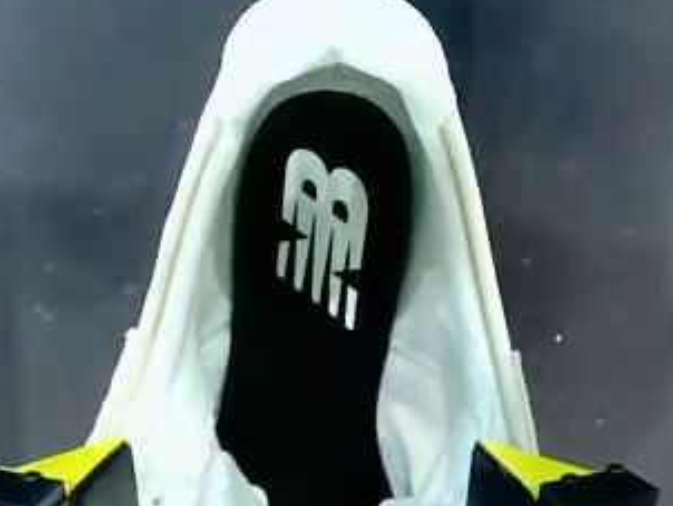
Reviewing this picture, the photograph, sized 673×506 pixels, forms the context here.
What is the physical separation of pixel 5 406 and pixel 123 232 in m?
0.13

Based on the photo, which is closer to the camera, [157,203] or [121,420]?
[121,420]

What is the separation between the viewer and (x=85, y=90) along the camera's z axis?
0.664 feet

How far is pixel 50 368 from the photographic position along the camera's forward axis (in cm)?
20.8

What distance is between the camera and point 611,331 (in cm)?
20.6

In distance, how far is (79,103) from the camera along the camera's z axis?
0.665ft

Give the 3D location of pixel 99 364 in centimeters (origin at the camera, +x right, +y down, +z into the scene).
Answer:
(-11.7, 5.5, 20.8)

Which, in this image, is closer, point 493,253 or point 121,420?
point 121,420

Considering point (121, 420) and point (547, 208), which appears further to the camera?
point (547, 208)

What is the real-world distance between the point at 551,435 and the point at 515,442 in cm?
13.4

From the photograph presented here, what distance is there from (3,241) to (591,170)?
0.991 feet

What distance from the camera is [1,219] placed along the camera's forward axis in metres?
0.20

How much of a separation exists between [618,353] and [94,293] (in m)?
0.26

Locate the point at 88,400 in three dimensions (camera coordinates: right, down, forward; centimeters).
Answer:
(-12.6, 7.5, 20.9)

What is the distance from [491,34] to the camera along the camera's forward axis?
0.20 meters

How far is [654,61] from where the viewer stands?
0.20 meters

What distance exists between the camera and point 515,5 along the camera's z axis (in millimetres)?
200

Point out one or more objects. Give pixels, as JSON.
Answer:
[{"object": "shoe", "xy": [330, 56]}]
